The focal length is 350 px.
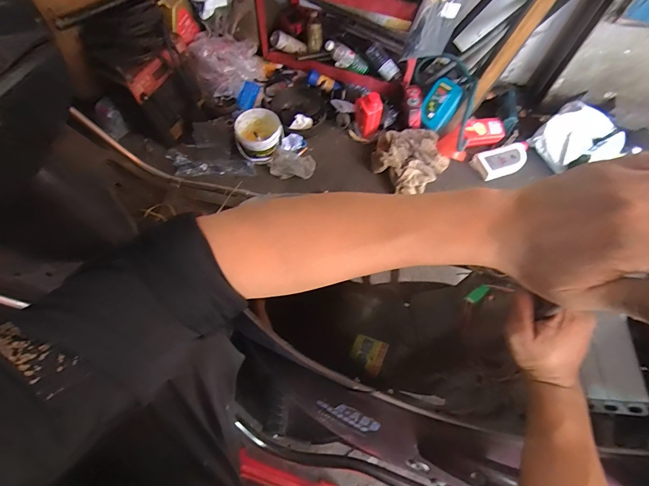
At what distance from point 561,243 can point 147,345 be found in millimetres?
267

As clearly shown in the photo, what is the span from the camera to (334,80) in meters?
1.475

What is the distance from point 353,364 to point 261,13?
1334mm

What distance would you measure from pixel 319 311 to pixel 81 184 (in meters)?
0.611

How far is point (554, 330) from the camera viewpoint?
0.326 meters

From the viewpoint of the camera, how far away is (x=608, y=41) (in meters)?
1.222

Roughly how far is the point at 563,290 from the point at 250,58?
4.686ft

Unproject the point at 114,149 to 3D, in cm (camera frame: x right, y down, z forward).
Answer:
(-53.4, -23.9, 90.3)

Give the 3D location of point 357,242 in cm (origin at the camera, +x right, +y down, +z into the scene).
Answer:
(2.4, 0.0, 25.6)

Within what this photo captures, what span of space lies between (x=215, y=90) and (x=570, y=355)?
1439 mm

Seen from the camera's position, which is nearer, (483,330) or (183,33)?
(483,330)

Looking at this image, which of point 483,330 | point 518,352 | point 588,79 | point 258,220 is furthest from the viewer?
point 588,79

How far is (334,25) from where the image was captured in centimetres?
152.8

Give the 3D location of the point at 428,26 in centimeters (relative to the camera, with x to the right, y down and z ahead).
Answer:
(33.5, -69.7, 110.8)

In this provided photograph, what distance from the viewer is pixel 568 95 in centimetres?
144.0

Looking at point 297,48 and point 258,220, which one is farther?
point 297,48

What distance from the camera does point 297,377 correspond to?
2.226 ft

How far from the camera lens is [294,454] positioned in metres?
0.642

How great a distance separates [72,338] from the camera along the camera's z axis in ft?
0.692

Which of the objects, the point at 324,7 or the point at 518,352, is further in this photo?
the point at 324,7

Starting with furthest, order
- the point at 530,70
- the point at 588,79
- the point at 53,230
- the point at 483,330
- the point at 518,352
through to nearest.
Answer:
the point at 530,70 → the point at 588,79 → the point at 53,230 → the point at 483,330 → the point at 518,352

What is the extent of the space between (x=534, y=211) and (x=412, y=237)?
8.4cm

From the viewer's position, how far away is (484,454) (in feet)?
1.335
